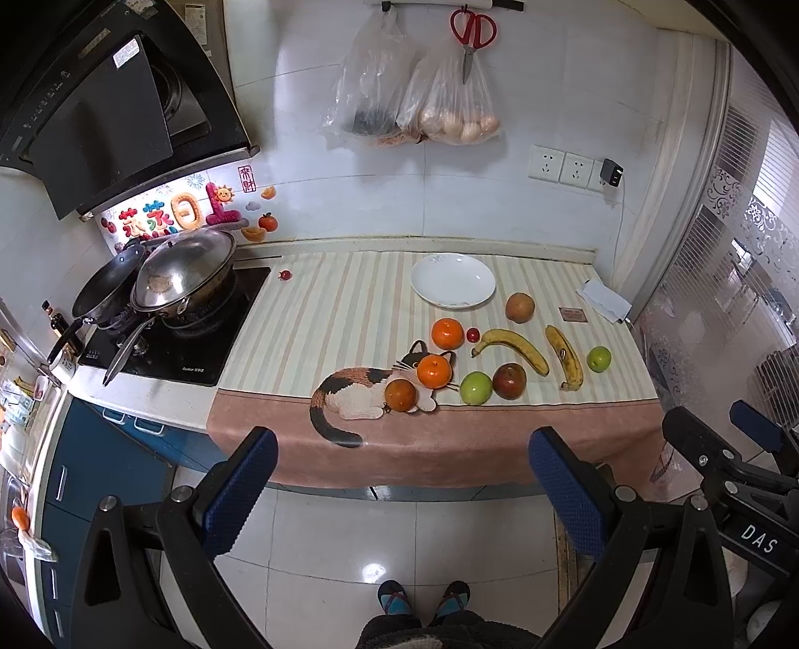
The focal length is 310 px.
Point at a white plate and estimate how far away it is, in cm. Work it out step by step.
Position in the image: (450, 280)
Opposite edges: (411, 281), (495, 281)
Size in the image = 495 - 411 = 84 px
Actual size ~ 20.6 cm
Depth = focal length * actual size / size in the image = 310 * 20.6 / 84 = 76.0 cm
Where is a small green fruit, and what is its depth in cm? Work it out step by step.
Position in the image: (475, 386)
Opposite edges: (476, 371), (476, 405)
Size in the image = 405 - 371 = 34 px
Actual size ~ 5.9 cm
Depth = focal length * actual size / size in the image = 310 * 5.9 / 34 = 53.8 cm
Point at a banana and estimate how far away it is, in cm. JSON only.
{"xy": [573, 370], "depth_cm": 55.3}
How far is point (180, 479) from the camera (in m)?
1.064
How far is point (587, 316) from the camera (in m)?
0.674
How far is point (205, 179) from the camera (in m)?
0.653
